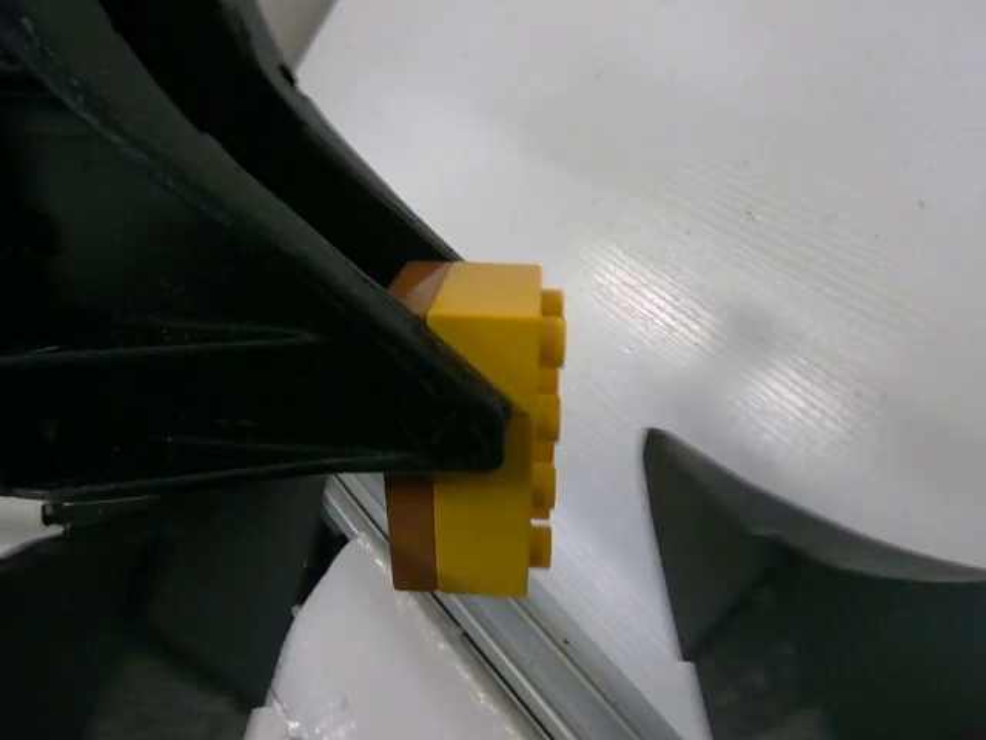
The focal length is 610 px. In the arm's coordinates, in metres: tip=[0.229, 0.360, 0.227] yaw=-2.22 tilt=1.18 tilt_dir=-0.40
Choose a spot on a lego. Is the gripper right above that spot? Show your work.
Lego: pixel (490, 312)
Spot straight below the gripper: (482, 443)
Offset right in the image ≈ 0.030 m
Offset up in the image ≈ 0.015 m
Image right, in the arm's axes = (cos(yaw), sin(yaw)) = (cos(-2.22), sin(-2.22)) = (-0.605, -0.797)
Image up, in the arm's axes = (-sin(yaw), cos(yaw)) = (0.797, -0.605)
Move = offset right * image right + offset up * image up = 0.030 * (-0.605, -0.797) + 0.015 * (0.797, -0.605) = (-0.006, -0.033) m
Goal = tip + move = (0.229, 0.360) + (-0.006, -0.033) = (0.223, 0.327) m
Distance to move = sqrt((-0.006)^2 + (-0.033)^2) = 0.034 m
Lined up (within 0.02 m)? 0.034 >= 0.02, so no
